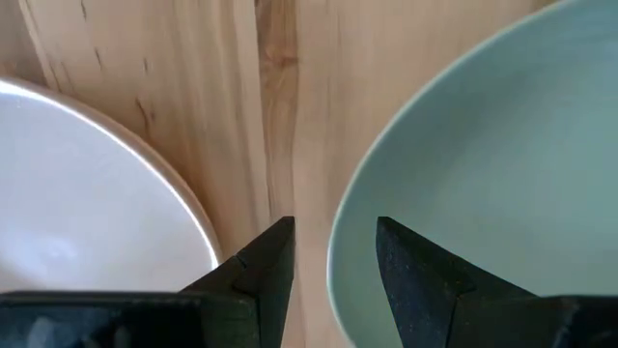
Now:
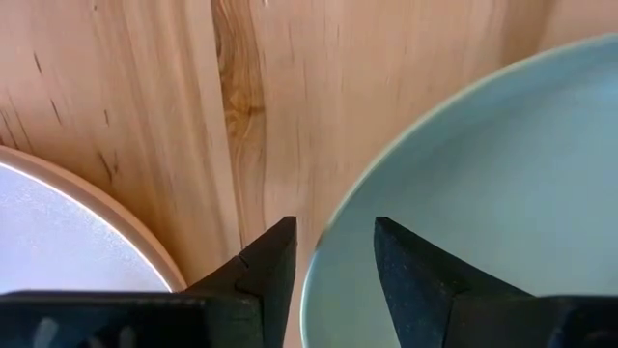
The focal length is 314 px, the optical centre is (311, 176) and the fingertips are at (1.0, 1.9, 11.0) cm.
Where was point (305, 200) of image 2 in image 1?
[332, 156]
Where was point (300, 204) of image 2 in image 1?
[327, 160]
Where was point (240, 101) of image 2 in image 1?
[275, 52]
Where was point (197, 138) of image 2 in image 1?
[231, 89]
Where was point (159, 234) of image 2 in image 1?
[193, 183]
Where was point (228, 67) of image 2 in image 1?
[265, 15]
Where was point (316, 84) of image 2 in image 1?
[349, 36]
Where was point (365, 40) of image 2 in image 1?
out of view
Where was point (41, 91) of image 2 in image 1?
[85, 36]
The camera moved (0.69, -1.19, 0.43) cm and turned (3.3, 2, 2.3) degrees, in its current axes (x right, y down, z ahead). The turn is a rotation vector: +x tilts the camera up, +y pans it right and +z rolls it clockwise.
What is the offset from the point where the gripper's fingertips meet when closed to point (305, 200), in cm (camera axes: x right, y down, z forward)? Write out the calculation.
In image 1: (332, 156)
Lens distortion: small
With the camera's turn undone = (332, 156) rotated by (-3.3, -2, -2.3) degrees = (321, 174)
Disparity in y = 174 - 200 = -26 px
Pixels from centre = 174 - 176 = -2 px
Depth = (focal length * move down - pixels from centre * move ahead) / disparity = (314 * (-1.19) - (-2) * 0.43) / (-26) = (-373.66 - (-0.86)) / (-26) = -372.8 / (-26) = 14.3 cm
Right of the camera = (x - centre x) * depth / focal length = (305 - 311) * 14.3 / 314 = -0.3 cm
Down from the camera = (y - centre y) * depth / focal length = (200 - 176) * 14.3 / 314 = 1.1 cm
Offset = (right, down, depth) - fingertips = (-0.3, 1.1, 14.3) - (1.0, 1.9, 11.0) = (-1.3, -0.8, 3.3) cm
Between the fingers? no
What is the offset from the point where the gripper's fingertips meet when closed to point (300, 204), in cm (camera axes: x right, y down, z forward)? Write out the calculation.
In image 1: (327, 160)
Lens distortion: small
With the camera's turn undone = (327, 160) rotated by (-3.3, -2, -2.3) degrees = (316, 178)
Disparity in y = 178 - 204 = -26 px
Pixels from centre = 178 - 176 = 2 px
Depth = (focal length * move down - pixels from centre * move ahead) / disparity = (314 * (-1.19) - 2 * 0.43) / (-26) = (-373.66 - 0.86) / (-26) = -374.52 / (-26) = 14.4 cm
Right of the camera = (x - centre x) * depth / focal length = (300 - 311) * 14.4 / 314 = -0.5 cm
Down from the camera = (y - centre y) * depth / focal length = (204 - 176) * 14.4 / 314 = 1.3 cm
Offset = (right, down, depth) - fingertips = (-0.5, 1.3, 14.4) - (1.0, 1.9, 11.0) = (-1.5, -0.6, 3.4) cm
Between the fingers? no
